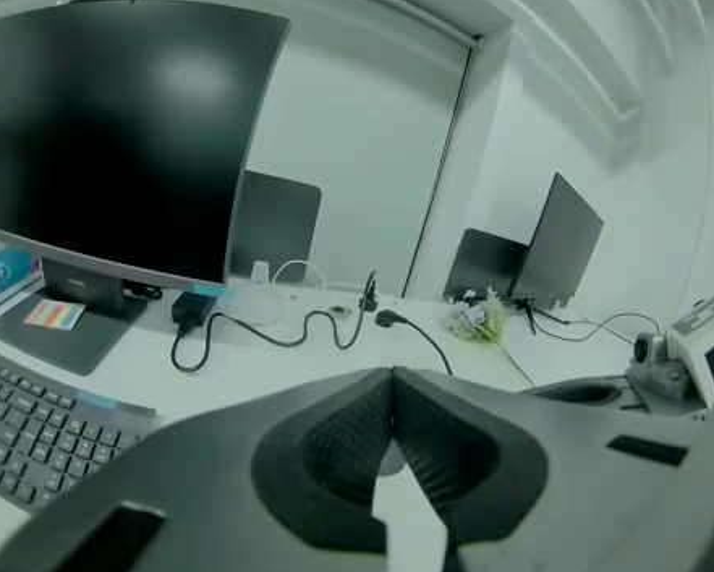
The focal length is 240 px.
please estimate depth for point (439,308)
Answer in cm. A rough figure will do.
70 cm

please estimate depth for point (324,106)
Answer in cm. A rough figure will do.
66 cm

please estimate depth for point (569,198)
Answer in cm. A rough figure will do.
52 cm

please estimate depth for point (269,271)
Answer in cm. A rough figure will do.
56 cm

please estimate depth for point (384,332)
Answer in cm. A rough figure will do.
45 cm

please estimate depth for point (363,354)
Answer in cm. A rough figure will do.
43 cm

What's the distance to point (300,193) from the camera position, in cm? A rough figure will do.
51 cm

